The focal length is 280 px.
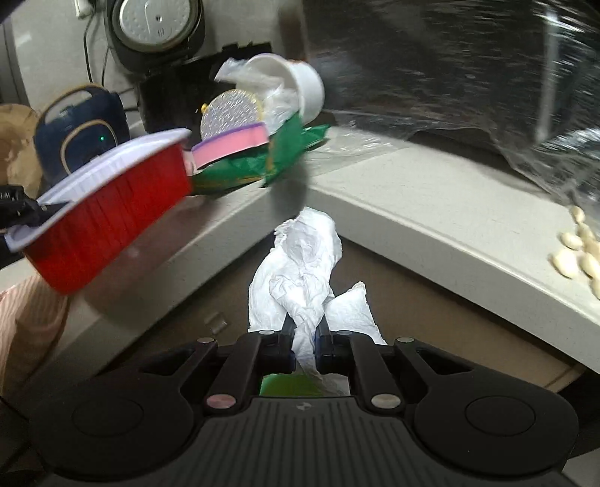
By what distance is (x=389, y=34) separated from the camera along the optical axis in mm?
264

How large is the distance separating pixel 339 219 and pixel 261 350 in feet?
0.775

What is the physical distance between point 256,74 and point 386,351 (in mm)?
426

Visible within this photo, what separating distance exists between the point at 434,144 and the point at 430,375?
1.208ft

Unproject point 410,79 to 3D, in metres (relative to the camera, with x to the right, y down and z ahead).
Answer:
(0.135, -0.224, 0.293)

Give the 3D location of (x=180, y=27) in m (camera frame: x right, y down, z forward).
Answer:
(-0.323, -0.583, 0.490)

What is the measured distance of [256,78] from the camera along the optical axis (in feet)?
1.207

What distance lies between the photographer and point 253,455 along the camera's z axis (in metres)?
0.040

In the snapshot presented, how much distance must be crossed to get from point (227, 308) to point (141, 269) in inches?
5.35

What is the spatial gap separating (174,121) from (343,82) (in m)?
0.297

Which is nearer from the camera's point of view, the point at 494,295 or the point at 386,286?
the point at 494,295

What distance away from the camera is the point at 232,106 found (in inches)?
14.57

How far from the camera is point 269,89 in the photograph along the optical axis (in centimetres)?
38.0

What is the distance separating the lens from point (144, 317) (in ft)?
0.814

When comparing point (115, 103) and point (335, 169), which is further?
point (115, 103)

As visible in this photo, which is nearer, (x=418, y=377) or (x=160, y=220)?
(x=418, y=377)

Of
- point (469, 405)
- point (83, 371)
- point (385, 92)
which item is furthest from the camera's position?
point (385, 92)

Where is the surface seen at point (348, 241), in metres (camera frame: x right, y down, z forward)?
(0.051, -0.014, 0.332)

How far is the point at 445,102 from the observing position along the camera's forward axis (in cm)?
28.0

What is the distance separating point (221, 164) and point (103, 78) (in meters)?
0.579

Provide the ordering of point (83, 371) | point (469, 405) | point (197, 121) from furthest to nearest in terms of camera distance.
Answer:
point (197, 121)
point (83, 371)
point (469, 405)

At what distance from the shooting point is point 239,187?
1.056 feet

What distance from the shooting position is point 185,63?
1.156 ft
